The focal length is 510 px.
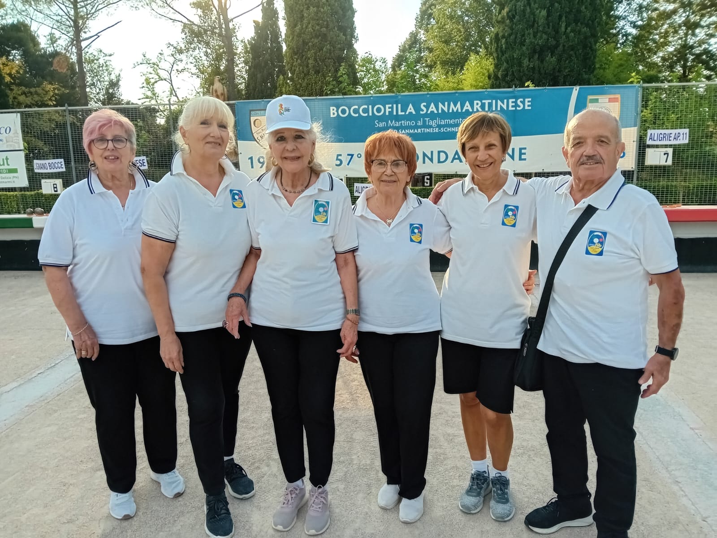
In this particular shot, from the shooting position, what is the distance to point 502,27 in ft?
48.6

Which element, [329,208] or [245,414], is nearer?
[329,208]

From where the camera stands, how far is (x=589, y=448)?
2.90m

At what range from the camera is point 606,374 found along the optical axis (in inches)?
77.0

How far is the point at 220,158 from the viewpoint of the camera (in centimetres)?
231

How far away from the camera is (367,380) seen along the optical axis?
2408 mm

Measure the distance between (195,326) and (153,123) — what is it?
23.2 feet

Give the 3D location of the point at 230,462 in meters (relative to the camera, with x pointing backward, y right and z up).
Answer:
(-2.65, -0.67, -1.01)

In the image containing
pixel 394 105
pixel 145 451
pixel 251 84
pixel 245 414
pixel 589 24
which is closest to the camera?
pixel 145 451

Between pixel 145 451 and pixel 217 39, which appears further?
pixel 217 39

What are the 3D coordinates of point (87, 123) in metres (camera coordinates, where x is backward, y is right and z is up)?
(-2.35, -1.26, 0.67)

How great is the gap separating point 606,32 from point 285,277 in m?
23.6

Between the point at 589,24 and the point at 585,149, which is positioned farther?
the point at 589,24

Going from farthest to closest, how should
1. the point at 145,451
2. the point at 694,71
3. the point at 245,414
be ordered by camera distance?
the point at 694,71 → the point at 245,414 → the point at 145,451

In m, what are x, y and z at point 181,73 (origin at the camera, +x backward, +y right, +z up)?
(-27.41, -9.58, 10.55)

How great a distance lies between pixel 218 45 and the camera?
25578mm

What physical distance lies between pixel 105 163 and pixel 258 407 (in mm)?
1935

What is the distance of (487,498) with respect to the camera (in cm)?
248

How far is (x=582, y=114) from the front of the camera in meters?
2.03

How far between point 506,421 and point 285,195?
1453 mm

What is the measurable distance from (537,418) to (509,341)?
1.30 meters

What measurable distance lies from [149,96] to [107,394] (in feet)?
69.5

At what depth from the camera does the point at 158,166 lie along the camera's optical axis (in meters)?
8.34
